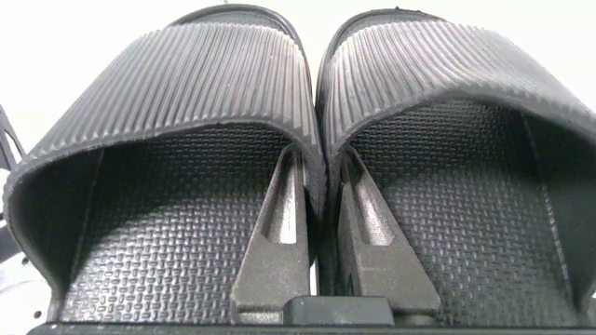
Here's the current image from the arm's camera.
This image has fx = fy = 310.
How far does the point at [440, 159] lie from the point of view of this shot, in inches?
The camera is separated from the point at [440, 159] by 5.0 in.
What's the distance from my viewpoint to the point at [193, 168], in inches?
The point at [193, 168] appears at a camera distance of 5.0 in.
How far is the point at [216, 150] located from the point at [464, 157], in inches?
The distance from the point at [216, 150] to the point at [464, 157] is 4.1 in.
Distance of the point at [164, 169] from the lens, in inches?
Seen from the camera, the point at [164, 169] lies at a depth of 4.9 in.
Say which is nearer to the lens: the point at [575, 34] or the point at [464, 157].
Looking at the point at [575, 34] and the point at [464, 157], the camera sits closer to the point at [464, 157].
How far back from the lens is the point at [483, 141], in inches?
Looking through the camera, the point at [483, 141] is about 5.0 in away.
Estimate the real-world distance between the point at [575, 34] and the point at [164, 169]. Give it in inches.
As the crow flies, the point at [575, 34] to the point at [164, 169] is 17.3 in.
